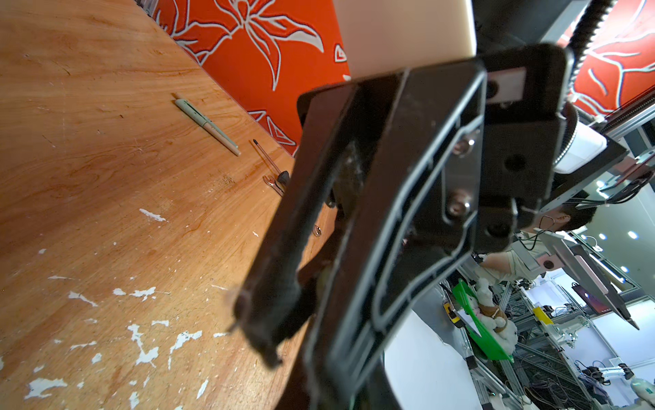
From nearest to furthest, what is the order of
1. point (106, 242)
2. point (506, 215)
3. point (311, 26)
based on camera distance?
1. point (506, 215)
2. point (106, 242)
3. point (311, 26)

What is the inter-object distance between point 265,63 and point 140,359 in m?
0.628

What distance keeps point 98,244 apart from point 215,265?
115mm

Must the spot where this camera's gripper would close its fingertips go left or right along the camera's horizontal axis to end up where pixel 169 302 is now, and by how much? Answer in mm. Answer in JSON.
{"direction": "left", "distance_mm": 173}

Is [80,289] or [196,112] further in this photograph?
[196,112]

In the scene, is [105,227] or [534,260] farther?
[534,260]

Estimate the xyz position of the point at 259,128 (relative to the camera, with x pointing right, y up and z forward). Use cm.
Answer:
(-18.9, 16.6, 59.3)

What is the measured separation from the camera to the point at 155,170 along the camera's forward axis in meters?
0.321

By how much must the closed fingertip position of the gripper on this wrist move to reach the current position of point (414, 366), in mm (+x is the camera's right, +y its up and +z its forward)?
(170, -276, 382)

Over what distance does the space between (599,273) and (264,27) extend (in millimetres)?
928

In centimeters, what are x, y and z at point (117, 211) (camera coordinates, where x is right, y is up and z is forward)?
(-24.3, -1.5, 25.9)

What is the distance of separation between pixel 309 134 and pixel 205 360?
270 millimetres

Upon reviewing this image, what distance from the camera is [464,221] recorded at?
78 millimetres

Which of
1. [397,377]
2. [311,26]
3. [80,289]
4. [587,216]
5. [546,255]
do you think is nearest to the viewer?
[80,289]

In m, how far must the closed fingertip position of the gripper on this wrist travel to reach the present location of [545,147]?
0.100

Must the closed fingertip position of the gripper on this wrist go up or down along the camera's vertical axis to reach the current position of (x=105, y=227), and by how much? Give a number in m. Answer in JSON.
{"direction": "up", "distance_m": 0.021}

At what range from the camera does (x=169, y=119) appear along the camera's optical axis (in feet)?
1.293

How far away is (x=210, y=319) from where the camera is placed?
26.1 cm

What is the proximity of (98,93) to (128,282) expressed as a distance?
0.887 feet

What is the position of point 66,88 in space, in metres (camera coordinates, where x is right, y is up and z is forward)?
(-0.347, 0.132, 0.298)

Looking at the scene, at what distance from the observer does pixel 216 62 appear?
634 mm

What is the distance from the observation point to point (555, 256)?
2.178 ft

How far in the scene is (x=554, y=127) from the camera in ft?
0.243

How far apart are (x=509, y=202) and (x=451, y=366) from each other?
26.86 inches

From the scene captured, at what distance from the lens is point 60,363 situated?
17.4cm

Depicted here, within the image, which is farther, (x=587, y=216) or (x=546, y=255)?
(x=546, y=255)

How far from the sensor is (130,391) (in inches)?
7.48
